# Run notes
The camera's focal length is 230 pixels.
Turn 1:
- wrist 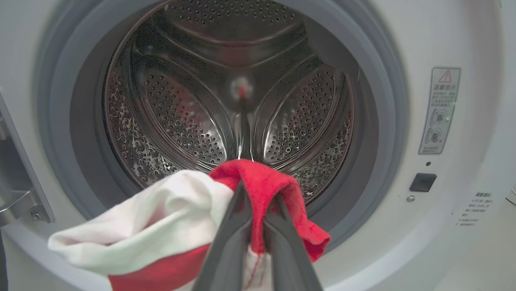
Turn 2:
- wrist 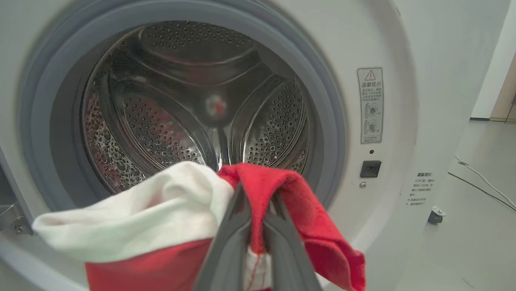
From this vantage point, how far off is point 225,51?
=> 486 mm
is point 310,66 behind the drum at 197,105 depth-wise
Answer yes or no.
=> no
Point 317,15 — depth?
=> 193 mm
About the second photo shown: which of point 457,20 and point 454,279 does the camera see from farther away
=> point 454,279
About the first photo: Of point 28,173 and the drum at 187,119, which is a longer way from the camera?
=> the drum at 187,119
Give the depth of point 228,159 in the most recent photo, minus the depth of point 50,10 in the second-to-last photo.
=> 437 mm
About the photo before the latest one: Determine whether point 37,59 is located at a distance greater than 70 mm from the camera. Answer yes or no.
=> yes
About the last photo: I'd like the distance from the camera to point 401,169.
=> 247 mm
